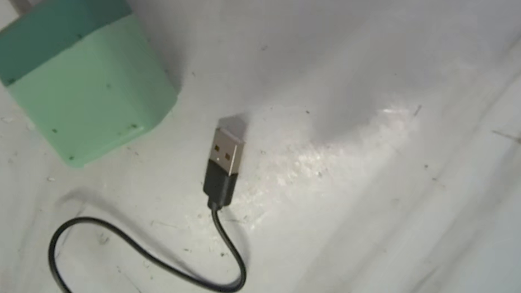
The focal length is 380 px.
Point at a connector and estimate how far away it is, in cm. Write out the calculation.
Position in the image: (223, 165)
Edge pixels: (214, 209), (230, 133)
Span in the image = √((230 − 214)² + (209 − 133)²) = 78 px
Real span ≈ 3.1 cm
Depth = focal length × real span / span in the image = 380 × 3.1 / 78 = 15.1 cm
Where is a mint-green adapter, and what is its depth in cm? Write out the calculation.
Position in the image: (74, 62)
Edge pixels: (7, 89), (130, 9)
Span in the image = √((130 − 7)² + (89 − 9)²) = 147 px
Real span ≈ 4.6 cm
Depth = focal length × real span / span in the image = 380 × 4.6 / 147 = 11.9 cm
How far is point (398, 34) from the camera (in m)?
0.12
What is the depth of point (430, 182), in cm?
14.0
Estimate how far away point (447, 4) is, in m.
0.12
